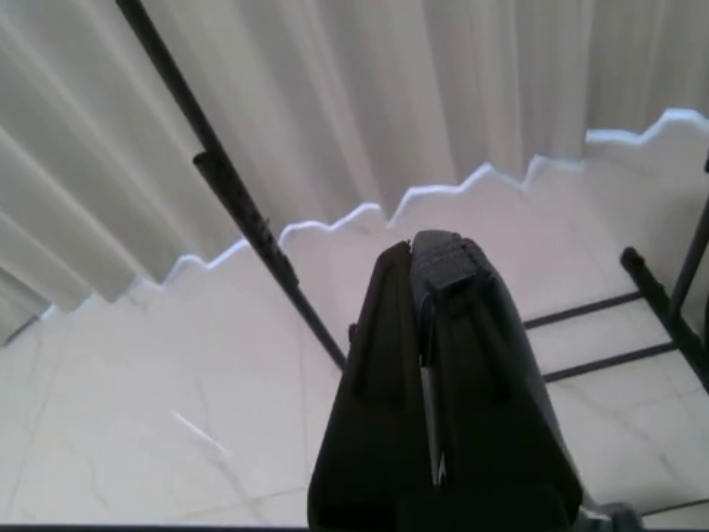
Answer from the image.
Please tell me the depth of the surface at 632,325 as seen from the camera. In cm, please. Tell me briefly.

The distance between the lens and the surface at 632,325 is 107.4 cm.

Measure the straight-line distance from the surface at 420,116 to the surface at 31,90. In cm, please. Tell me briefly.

The surface at 420,116 and the surface at 31,90 are 96.6 cm apart.

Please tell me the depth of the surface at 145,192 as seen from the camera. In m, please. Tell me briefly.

Seen from the camera, the surface at 145,192 lies at a depth of 1.406 m.

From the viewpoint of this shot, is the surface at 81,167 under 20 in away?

no

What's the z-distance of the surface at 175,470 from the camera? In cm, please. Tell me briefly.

The camera is separated from the surface at 175,470 by 117.6 cm.

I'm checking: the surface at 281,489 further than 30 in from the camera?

yes

